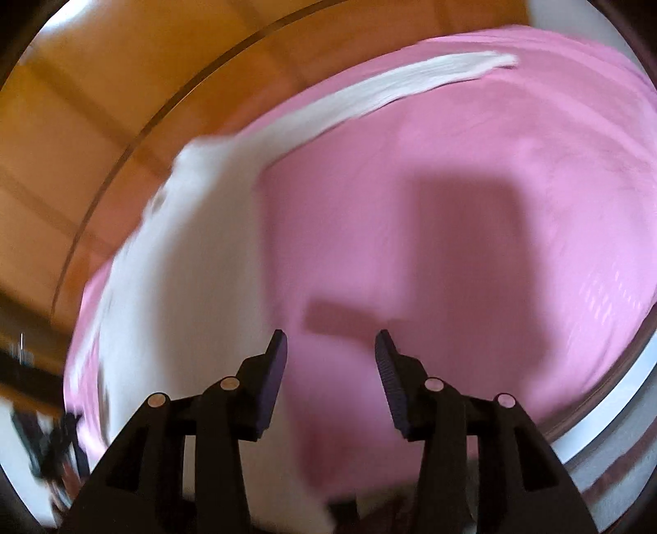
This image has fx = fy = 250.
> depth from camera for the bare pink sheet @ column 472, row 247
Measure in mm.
Roughly 143 millimeters.
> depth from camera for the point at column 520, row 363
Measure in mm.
Roughly 102 millimeters.
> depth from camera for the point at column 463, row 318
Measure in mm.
Roughly 130 millimeters.
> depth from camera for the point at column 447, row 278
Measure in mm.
Roughly 144 millimeters.
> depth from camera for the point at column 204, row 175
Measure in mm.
Roughly 343 millimeters.
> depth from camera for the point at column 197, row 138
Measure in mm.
Roughly 479 millimeters.
